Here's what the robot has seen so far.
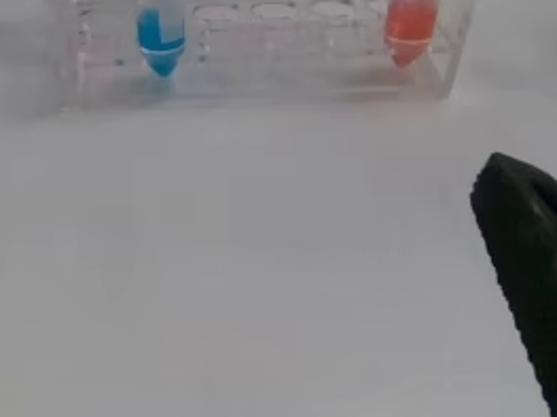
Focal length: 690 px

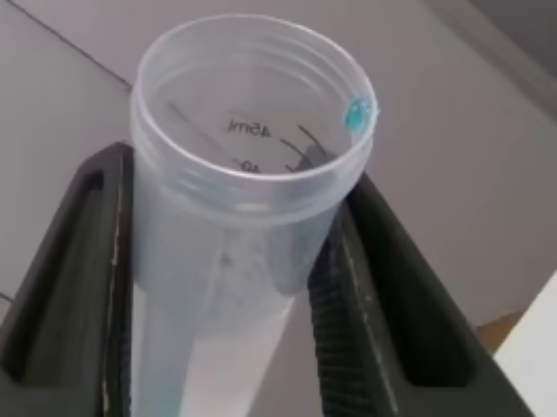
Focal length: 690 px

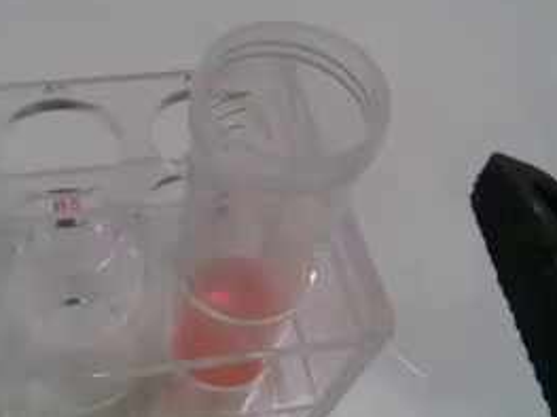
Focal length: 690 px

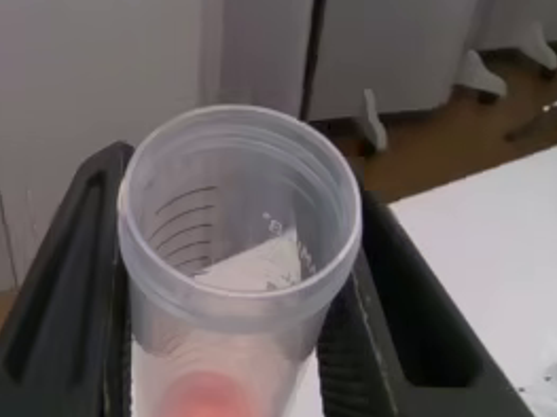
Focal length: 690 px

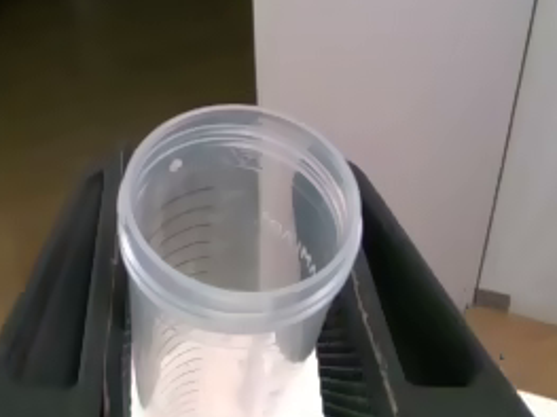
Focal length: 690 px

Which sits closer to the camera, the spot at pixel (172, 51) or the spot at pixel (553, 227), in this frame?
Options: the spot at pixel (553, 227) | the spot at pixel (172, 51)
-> the spot at pixel (553, 227)
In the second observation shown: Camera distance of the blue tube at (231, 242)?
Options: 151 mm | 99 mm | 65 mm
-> 99 mm
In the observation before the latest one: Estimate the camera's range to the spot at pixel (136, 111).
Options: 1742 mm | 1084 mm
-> 1084 mm
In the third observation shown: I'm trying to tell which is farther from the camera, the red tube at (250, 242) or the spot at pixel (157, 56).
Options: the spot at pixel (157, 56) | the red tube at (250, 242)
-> the spot at pixel (157, 56)
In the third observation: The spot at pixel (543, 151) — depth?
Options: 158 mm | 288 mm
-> 288 mm
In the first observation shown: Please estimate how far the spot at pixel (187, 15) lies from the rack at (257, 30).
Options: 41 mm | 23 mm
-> 41 mm
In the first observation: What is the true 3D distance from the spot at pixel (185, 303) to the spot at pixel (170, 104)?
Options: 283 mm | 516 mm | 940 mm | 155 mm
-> 155 mm
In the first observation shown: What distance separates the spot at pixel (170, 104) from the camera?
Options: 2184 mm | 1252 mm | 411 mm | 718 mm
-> 411 mm
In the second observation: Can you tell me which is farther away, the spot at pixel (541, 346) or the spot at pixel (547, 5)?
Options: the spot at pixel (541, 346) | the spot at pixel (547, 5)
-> the spot at pixel (547, 5)
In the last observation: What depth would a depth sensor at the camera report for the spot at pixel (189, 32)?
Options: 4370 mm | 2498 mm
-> 2498 mm
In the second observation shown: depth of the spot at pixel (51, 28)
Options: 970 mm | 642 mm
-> 970 mm
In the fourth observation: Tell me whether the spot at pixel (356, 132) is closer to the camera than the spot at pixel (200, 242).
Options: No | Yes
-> No
